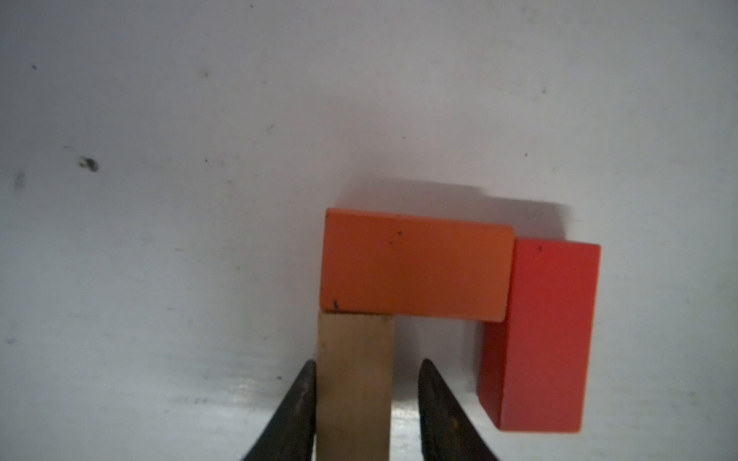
Less than 40 mm from the camera: is that where the red block at x=544, y=338 is? Write 1 for yes and 0 for no. Answer "can't see it" if you can't see it.
Answer: 0
distance from camera to the point at x=494, y=204? I need it in millimeters. A rough figure will do.
Answer: The distance from the camera to the point at x=494, y=204 is 93 mm.
Does this frame include the tan block? Write 1 for yes and 0 for no.
Answer: 1
The point at x=218, y=289 is how far from the camera? I need it in millimeters. A rough figure will do.
Answer: In this image, the depth of the point at x=218, y=289 is roughly 90 mm.
Estimate the camera's range to the orange block at x=415, y=265. I need it in millimeters. A rough figure will do. Answer "can't see it" if you can't see it.
Answer: The camera's distance to the orange block at x=415, y=265 comes out to 78 mm.
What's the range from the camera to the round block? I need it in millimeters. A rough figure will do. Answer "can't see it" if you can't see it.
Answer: can't see it
